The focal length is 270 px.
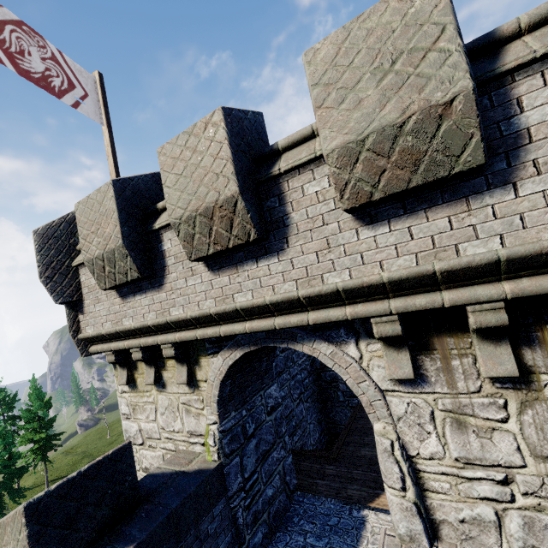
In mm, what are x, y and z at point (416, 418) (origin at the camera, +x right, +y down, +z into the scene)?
(1829, 1851, 3516)

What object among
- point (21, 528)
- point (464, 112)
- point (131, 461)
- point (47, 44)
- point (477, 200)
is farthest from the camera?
point (47, 44)

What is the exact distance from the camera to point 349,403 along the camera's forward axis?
39.5 ft

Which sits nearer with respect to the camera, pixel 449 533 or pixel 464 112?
pixel 464 112

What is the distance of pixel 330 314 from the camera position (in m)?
3.59

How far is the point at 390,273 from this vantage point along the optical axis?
310 centimetres

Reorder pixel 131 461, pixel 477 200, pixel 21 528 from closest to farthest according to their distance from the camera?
pixel 477 200 → pixel 21 528 → pixel 131 461

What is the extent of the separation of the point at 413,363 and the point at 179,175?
4106 millimetres

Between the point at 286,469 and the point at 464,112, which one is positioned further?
the point at 286,469

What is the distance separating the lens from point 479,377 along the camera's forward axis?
318 cm

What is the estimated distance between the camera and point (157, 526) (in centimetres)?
380

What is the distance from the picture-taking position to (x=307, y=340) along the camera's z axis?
162 inches

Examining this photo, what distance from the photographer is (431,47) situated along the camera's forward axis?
2.43 meters

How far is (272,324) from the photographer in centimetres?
402

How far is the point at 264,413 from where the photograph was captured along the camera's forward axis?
6285 mm

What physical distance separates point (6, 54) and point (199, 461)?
864 cm

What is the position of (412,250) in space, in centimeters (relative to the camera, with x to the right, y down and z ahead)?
(153, -26, 303)

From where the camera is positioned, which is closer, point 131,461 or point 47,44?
point 131,461

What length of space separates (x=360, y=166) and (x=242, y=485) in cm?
592

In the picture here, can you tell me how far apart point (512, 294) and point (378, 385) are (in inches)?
75.2

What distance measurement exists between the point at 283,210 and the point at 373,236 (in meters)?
1.26

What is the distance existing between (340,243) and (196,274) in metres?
2.49

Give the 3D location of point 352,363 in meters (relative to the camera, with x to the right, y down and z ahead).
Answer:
(1.09, 1.25, 3.81)
